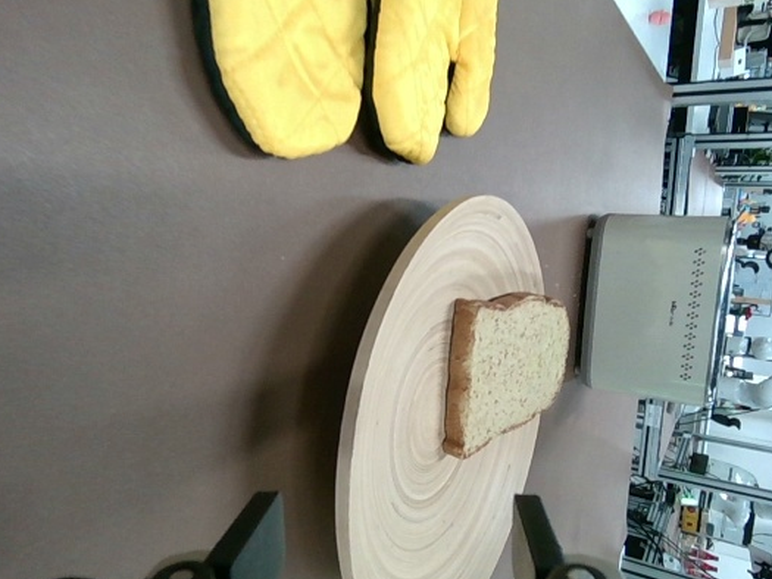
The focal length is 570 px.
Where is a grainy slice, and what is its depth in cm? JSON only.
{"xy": [505, 371], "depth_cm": 43.3}
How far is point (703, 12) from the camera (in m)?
1.863
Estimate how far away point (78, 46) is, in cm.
18.0
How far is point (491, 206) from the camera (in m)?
0.366
